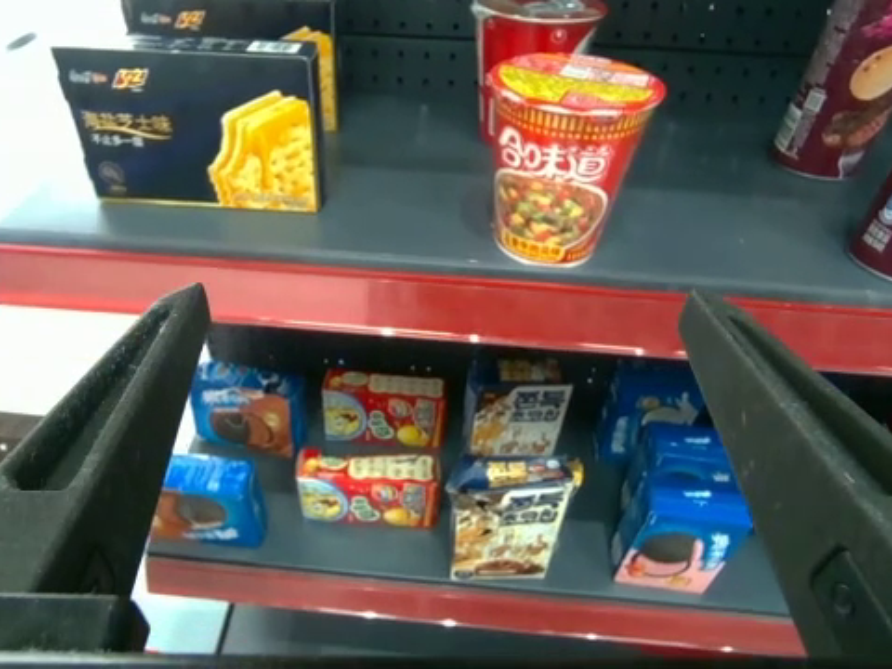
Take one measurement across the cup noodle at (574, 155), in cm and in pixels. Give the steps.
Real size ≈ 12.1 cm
Edge pixels: (571, 263), (577, 54)
Size in pixels = √((577 - 571)² + (263 - 54)²) = 209 px
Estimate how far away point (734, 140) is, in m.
0.518
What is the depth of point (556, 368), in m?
0.640
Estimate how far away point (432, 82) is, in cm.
57.7
